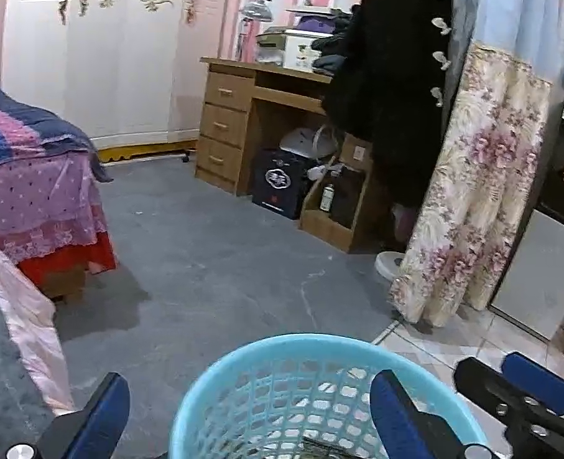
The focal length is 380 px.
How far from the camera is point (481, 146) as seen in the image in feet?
3.224

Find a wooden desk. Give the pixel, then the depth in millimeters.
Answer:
[247, 120], 1942 millimeters

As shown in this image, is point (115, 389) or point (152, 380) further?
point (152, 380)

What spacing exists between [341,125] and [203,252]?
72.5 centimetres

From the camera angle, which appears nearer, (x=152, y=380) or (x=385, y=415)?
(x=385, y=415)

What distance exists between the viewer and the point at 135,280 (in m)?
1.216

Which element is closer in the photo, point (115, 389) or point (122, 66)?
point (115, 389)

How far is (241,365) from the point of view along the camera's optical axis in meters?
0.301

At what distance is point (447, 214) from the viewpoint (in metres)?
1.079

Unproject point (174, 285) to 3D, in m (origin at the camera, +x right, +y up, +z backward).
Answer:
(-0.357, -0.183, -1.236)

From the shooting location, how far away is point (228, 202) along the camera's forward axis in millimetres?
2007

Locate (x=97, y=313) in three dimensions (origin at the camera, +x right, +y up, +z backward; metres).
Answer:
(-0.543, -0.239, -1.025)

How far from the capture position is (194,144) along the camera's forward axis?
2786 millimetres

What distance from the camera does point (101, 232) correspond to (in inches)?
37.08

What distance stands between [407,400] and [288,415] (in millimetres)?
299

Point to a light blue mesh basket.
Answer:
(309,342)

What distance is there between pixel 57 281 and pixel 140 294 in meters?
0.285

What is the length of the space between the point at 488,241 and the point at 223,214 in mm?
1191

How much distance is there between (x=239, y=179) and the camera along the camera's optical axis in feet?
6.796
